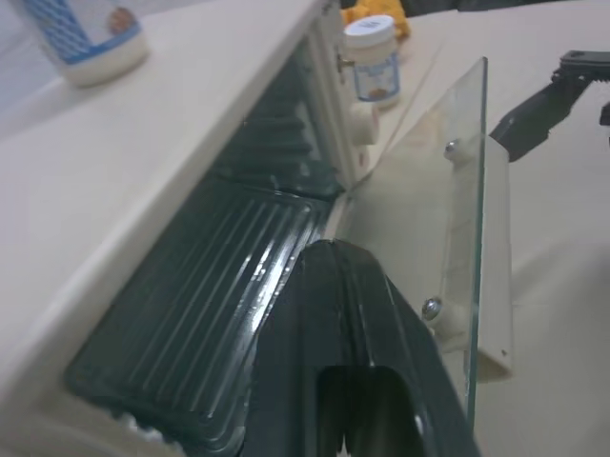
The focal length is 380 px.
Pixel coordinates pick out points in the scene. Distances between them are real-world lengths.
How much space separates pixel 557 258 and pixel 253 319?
0.226 metres

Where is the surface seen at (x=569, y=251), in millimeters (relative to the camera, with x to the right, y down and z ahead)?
(192, 16, 270)

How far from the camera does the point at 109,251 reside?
0.115 metres

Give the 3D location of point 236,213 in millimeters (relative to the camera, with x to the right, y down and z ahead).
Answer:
(-65, -16, 360)

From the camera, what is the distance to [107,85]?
0.797 feet

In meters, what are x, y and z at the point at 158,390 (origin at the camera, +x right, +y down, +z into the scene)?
(-0.099, 0.109, 0.252)

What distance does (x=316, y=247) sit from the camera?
0.086 metres

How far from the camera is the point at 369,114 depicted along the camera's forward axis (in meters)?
0.320

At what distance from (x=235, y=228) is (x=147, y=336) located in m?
0.119

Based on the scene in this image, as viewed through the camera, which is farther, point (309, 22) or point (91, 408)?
point (309, 22)

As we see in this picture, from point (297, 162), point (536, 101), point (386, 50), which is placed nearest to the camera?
point (536, 101)

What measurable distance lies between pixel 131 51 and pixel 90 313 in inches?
8.03

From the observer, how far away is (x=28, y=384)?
9.5 cm

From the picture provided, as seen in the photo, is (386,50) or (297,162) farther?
(386,50)

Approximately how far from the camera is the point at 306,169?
0.347 metres

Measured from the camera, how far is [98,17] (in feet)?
0.738

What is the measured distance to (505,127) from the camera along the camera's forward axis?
211 millimetres

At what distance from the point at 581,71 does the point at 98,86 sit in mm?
290

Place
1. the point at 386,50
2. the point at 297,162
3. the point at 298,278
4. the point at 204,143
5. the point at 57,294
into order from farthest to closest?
the point at 386,50
the point at 297,162
the point at 204,143
the point at 57,294
the point at 298,278

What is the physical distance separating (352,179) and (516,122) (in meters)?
0.150

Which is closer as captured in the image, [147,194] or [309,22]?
[147,194]

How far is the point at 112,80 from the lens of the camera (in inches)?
9.64

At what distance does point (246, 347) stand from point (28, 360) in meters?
0.176
